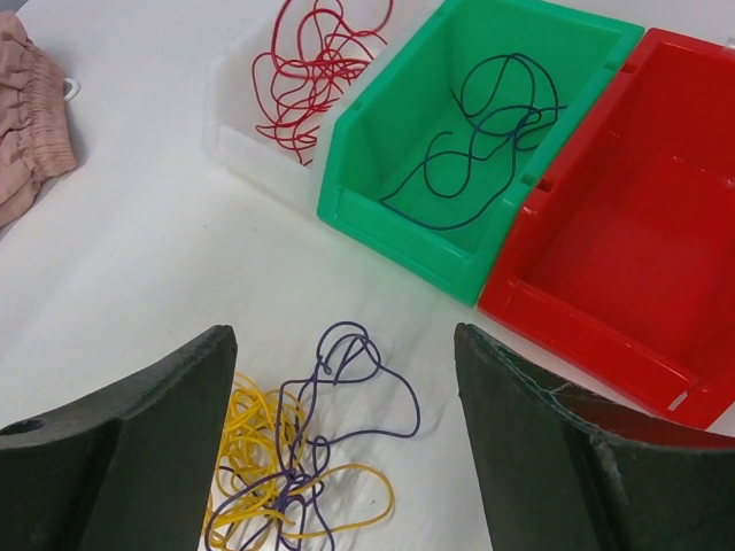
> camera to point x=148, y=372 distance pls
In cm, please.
Estimated at 10.2 cm.
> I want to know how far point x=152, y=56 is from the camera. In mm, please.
Its depth is about 498 mm.
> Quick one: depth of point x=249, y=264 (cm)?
It's about 36.1 cm away.
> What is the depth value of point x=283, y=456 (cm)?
Maybe 28.9 cm.
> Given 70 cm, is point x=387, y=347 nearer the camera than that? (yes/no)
Yes
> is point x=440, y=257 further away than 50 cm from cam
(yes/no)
No
